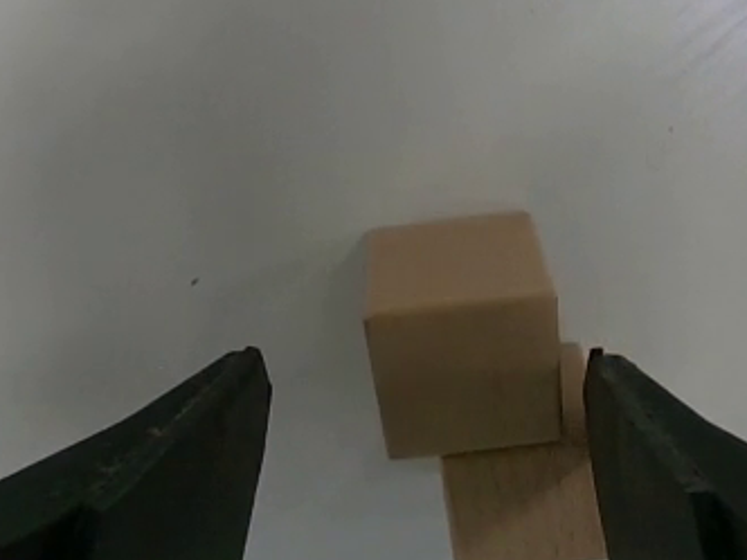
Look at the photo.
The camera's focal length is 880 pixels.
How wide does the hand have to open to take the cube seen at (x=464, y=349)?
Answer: Approx. 2.9 centimetres.
